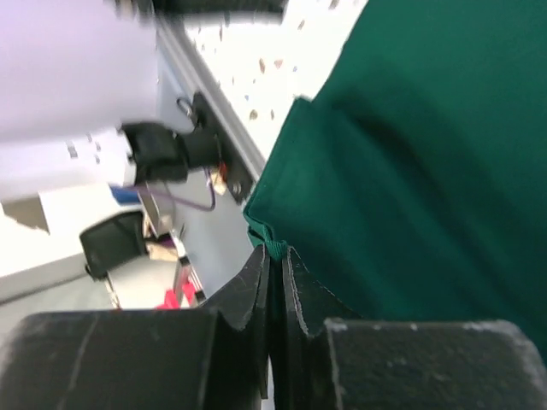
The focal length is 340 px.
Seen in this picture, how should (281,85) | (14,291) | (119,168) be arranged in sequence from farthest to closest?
(14,291) → (119,168) → (281,85)

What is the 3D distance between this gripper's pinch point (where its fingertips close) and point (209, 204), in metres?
0.540

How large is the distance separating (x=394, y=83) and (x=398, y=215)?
0.087m

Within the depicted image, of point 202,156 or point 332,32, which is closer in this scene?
point 332,32

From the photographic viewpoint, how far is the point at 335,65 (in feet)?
0.765

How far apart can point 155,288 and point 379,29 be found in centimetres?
212.5

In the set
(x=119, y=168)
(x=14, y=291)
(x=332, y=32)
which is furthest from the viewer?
(x=14, y=291)

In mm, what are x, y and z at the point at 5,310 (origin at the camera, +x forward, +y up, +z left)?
(2062, -622, 1706)

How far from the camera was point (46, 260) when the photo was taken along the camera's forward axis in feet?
7.364

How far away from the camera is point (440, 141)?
207 millimetres

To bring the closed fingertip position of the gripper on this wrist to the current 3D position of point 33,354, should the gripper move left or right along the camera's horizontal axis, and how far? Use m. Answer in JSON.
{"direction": "left", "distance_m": 0.022}

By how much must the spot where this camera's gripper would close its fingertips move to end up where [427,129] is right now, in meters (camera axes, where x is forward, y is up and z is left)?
(0.060, 0.069, -0.094)

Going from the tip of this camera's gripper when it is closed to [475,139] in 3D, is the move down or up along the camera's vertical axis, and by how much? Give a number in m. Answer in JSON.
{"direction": "up", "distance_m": 0.059}

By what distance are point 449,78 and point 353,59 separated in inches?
2.47

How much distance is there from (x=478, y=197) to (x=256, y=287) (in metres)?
0.174

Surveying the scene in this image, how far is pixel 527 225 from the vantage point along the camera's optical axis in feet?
0.633

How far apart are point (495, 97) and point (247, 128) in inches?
13.31

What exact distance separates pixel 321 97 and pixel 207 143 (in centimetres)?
30.2

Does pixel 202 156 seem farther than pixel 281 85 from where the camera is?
Yes

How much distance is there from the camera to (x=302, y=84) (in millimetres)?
350

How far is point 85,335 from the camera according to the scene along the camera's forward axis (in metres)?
0.032

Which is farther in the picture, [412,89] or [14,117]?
[14,117]

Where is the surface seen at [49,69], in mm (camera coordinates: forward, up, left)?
(600, 255, 417)

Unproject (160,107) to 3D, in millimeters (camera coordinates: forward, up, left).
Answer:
(762, 235, 274)

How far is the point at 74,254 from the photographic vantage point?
234.9cm

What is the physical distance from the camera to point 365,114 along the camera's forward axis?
0.232 meters

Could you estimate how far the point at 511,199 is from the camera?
0.635 ft
